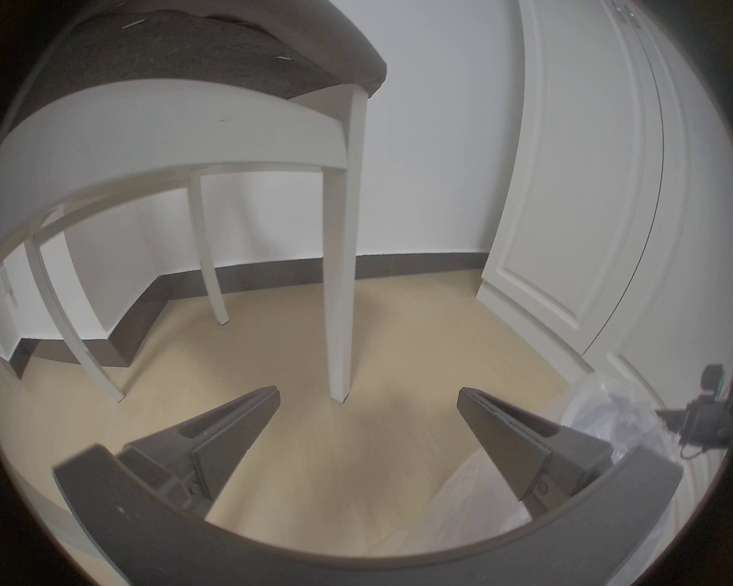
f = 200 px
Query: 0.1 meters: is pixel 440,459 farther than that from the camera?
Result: yep
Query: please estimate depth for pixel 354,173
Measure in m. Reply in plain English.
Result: The z-distance from the camera to pixel 354,173 is 0.147 meters.
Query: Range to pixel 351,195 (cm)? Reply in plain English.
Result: Pixel 351,195 lies at roughly 15.6 centimeters from the camera.
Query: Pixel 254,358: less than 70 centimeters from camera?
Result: yep
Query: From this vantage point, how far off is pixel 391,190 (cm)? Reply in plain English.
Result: Along the camera's viewing axis, pixel 391,190 is 56.9 centimeters out.
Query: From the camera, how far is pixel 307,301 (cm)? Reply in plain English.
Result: From the lens, pixel 307,301 is about 57.2 centimeters away.
